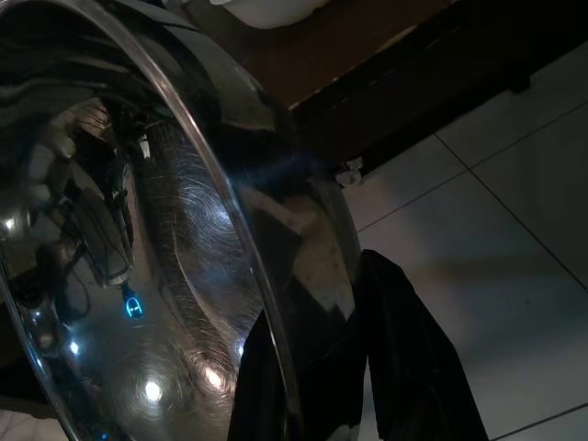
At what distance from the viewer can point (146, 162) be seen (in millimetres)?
149

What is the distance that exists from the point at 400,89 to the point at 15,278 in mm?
226

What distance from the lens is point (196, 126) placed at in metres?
0.06

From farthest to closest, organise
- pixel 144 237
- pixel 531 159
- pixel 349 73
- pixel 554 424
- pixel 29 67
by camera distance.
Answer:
1. pixel 531 159
2. pixel 554 424
3. pixel 349 73
4. pixel 144 237
5. pixel 29 67

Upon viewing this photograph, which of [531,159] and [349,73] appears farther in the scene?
[531,159]

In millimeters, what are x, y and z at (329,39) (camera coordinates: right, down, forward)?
(24, -122, 256)

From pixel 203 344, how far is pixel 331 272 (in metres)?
0.11

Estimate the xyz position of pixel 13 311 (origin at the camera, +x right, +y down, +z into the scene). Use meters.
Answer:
(-0.128, 0.044, 0.170)

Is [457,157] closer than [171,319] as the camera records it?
No

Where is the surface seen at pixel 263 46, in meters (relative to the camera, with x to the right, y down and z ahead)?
(-0.026, -0.139, 0.305)

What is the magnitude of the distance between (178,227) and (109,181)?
0.124ft

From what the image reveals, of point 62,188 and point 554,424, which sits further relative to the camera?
point 554,424

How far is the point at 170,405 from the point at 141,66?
15.3 cm

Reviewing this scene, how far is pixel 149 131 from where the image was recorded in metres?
0.14

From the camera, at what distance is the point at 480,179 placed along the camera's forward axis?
36.92 inches

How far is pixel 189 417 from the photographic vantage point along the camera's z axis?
0.16 meters

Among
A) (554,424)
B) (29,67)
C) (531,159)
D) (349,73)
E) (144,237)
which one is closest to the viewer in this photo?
(29,67)

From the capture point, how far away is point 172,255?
159 millimetres

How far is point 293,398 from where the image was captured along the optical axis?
64mm

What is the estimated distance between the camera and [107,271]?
17.1 cm

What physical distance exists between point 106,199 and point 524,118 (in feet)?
3.57

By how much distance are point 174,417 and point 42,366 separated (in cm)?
6.6

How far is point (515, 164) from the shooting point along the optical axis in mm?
914
